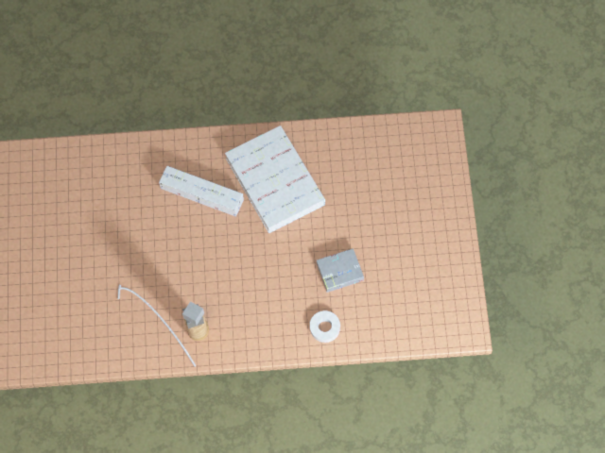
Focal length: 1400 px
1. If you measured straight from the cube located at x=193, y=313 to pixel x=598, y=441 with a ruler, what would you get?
Approximately 1.48 m.
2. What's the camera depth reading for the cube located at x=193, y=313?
Around 2.99 m.
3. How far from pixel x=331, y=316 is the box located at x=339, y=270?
It comes to 0.11 m.
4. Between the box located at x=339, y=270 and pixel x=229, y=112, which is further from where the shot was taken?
I'd go with pixel x=229, y=112.
